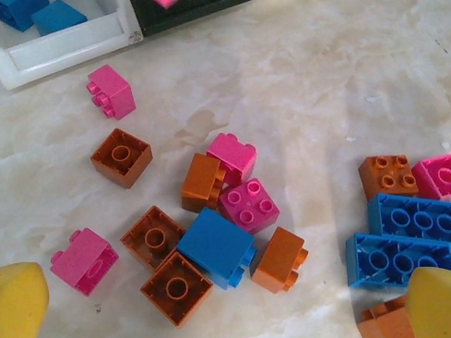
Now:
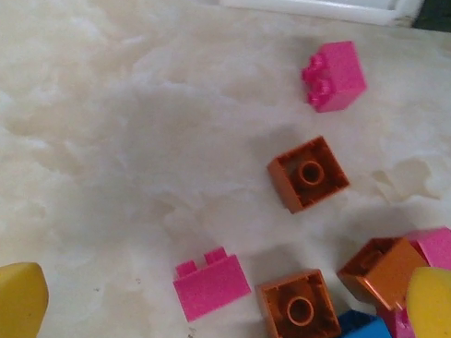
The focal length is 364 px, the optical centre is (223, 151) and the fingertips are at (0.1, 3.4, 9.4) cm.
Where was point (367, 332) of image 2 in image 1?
[200, 219]
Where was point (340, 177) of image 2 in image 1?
[141, 144]
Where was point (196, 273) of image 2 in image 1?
[64, 253]
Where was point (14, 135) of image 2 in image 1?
out of view
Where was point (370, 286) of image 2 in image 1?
[189, 193]
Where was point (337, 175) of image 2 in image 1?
[138, 144]
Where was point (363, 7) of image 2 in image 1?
[105, 41]
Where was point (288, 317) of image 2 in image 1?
[148, 246]
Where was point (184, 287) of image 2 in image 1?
[62, 269]
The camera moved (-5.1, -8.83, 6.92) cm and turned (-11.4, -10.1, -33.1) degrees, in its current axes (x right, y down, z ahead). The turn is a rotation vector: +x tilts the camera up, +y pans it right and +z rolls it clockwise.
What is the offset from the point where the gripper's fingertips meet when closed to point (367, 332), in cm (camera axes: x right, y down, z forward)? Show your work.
Match in image 1: (200, 219)
Lens distortion: small
Corrected for the turn = (200, 219) rotated by (11.4, 10.1, 33.1) degrees = (248, 144)
Parallax in y = 144 - 332 = -188 px
Pixels from centre = 144 - 151 = -7 px
Depth = (focal length * move down - pixels from centre * move ahead) / parallax = (364 * (-8.83) - (-7) * 6.92) / (-188) = (-3214.12 - (-48.44)) / (-188) = -3165.68 / (-188) = 16.8 cm
Right of the camera ≈ 6.7 cm
Down from the camera ≈ 8.5 cm
Offset = (right, down, depth) - fingertips = (6.7, 8.5, 16.8) - (0.1, 3.4, 9.4) = (6.6, 5.1, 7.4) cm
If I closed now, would that point be between the fingertips? no
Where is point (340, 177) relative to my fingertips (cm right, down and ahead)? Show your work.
Match in image 1: (141, 144)
Lens distortion: small
Corrected for the turn = (141, 144) rotated by (11.4, 10.1, 33.1) degrees = (240, 48)
Parallax in y = 48 - 177 = -129 px
Pixels from centre = 48 - 151 = -103 px
Depth = (focal length * move down - pixels from centre * move ahead) / parallax = (364 * (-8.83) - (-103) * 6.92) / (-129) = (-3214.12 - (-712.76)) / (-129) = -2501.36 / (-129) = 19.4 cm
Right of the camera = (x - centre x) * depth / focal length = (340 - 223) * 19.4 / 364 = 6.2 cm
Down from the camera = (y - centre y) * depth / focal length = (177 - 151) * 19.4 / 364 = 1.4 cm
Offset = (right, down, depth) - fingertips = (6.2, 1.4, 19.4) - (0.1, 3.4, 9.4) = (6.1, -2.0, 10.0) cm
If I closed now, would that point be between the fingertips? no
